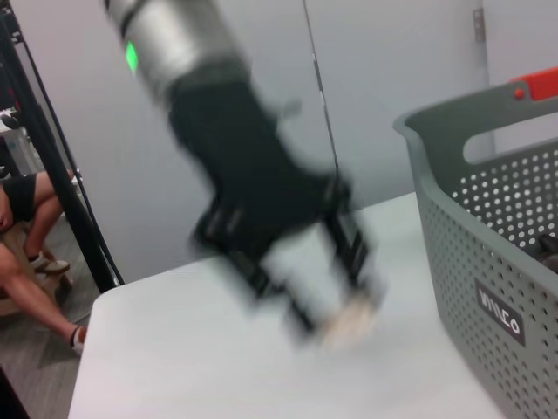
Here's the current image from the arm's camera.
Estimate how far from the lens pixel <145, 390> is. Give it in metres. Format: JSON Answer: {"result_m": 0.495}
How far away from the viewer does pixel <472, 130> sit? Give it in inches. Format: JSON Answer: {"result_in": 18.2}
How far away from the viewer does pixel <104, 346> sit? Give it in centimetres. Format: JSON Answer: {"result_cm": 58.2}
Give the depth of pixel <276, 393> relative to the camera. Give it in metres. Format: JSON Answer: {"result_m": 0.450}
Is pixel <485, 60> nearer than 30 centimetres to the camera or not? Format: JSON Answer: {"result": false}
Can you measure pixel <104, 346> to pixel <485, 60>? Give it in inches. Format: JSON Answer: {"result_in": 24.7}
